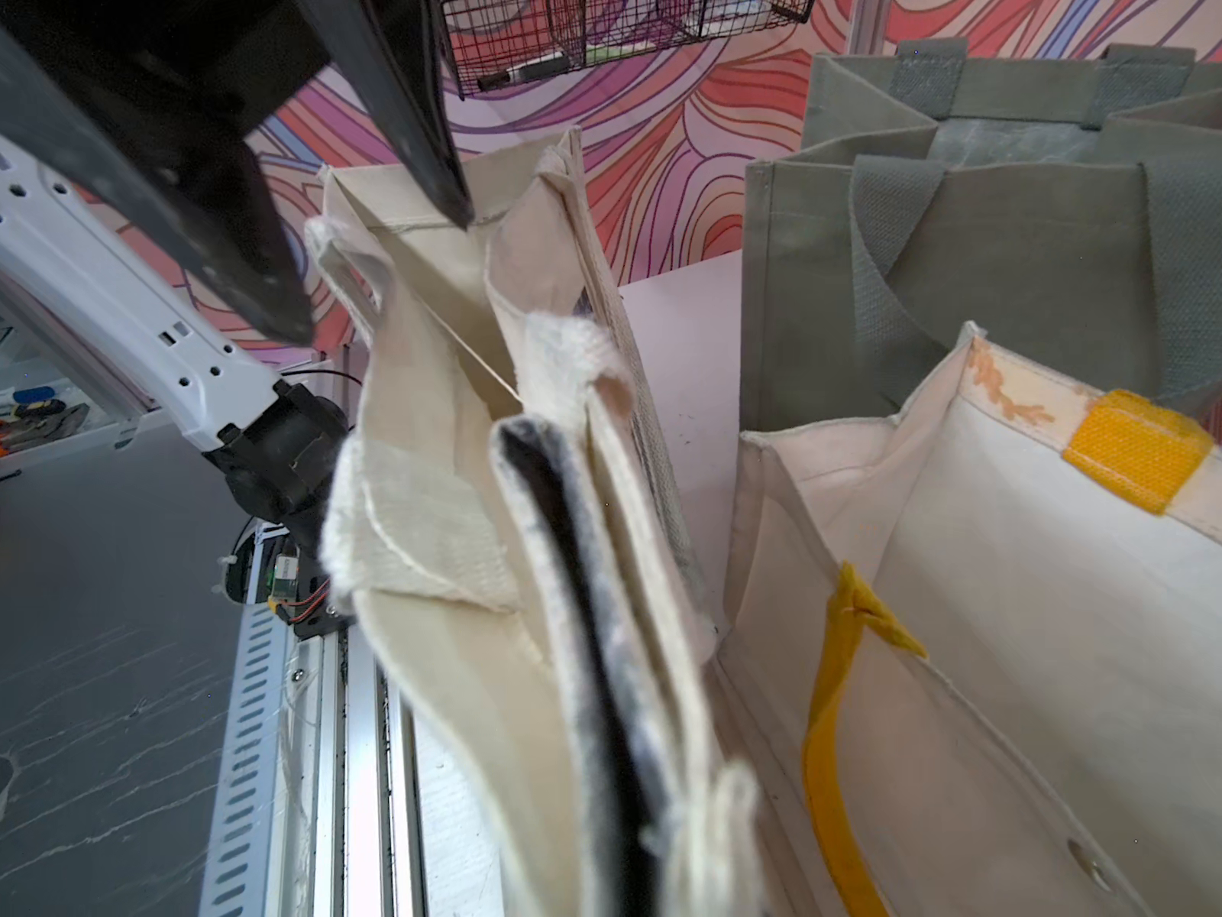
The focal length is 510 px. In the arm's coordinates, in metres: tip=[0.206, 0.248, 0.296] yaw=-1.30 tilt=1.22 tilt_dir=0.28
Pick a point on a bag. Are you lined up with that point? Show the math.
Bag: at (1078, 205)
Going straight down, the gripper lands at: (673, 910)
Offset right in the picture ≈ 0.192 m
Offset up in the picture ≈ 0.212 m
Picture right, in the arm's axes = (cos(yaw), sin(yaw)) = (cos(-1.30), sin(-1.30)) = (0.267, -0.964)
Picture up, in the arm's axes = (-sin(yaw), cos(yaw)) = (0.964, 0.267)
Move = offset right * picture right + offset up * picture up = 0.192 * (0.267, -0.964) + 0.212 * (0.964, 0.267) = (0.256, -0.128) m
Target = tip + move = (0.206, 0.248) + (0.256, -0.128) = (0.462, 0.120) m
Distance to move = sqrt(0.256^2 + (-0.128)^2) = 0.286 m
Lined up (within 0.02 m)? 0.286 >= 0.02, so no
